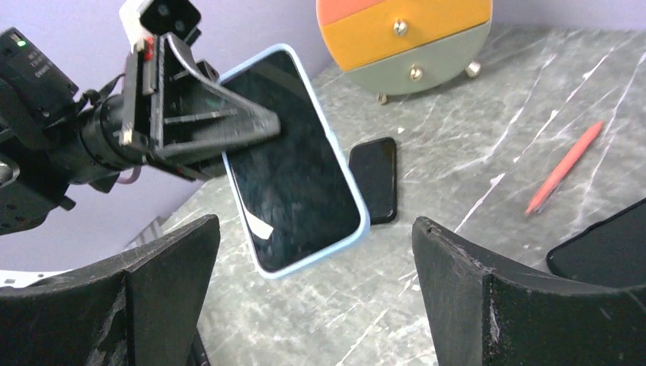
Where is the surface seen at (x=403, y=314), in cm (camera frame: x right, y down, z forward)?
(8.1, 14.4, 35.8)

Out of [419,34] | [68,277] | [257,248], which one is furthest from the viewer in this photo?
[419,34]

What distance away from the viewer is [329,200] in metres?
0.195

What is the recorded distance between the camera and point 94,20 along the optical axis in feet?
1.761

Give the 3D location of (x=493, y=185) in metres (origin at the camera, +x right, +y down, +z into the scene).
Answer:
(0.199, 0.005, 0.398)

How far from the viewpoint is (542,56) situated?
0.484m

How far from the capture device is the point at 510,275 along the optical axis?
78mm

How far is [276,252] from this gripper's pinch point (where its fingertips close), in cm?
6.1

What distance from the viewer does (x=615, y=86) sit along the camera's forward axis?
40.0cm

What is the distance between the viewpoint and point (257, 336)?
1.405ft

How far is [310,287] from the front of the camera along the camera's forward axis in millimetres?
436

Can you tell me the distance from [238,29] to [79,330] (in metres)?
0.699

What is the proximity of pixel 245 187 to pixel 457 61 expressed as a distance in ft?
1.333

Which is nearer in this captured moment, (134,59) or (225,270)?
(134,59)

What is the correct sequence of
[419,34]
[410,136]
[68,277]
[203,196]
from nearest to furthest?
[68,277] < [419,34] < [410,136] < [203,196]

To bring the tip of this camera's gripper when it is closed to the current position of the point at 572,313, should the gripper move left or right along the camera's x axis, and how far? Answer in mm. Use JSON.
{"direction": "right", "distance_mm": 44}

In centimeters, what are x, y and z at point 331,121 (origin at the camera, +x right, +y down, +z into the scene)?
(0.5, -11.5, 63.8)

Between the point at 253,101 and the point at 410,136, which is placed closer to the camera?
the point at 253,101

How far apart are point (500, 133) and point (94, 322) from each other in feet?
1.553

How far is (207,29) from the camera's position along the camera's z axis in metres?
0.632

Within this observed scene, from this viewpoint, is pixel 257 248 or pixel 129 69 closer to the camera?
pixel 257 248

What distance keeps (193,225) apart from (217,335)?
1.324ft

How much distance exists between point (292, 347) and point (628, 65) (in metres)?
0.541

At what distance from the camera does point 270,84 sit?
0.229m

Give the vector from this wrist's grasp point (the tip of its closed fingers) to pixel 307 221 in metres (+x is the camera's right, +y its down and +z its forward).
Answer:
(-0.007, 0.005, 0.048)

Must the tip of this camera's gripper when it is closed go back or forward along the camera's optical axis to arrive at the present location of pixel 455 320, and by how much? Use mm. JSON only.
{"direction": "back", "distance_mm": 50}
